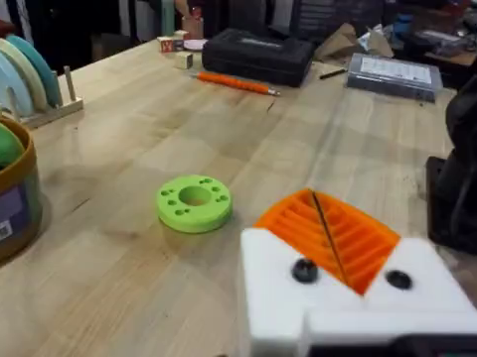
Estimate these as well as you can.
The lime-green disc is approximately 83 millimetres in width.
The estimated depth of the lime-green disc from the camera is 437 millimetres.
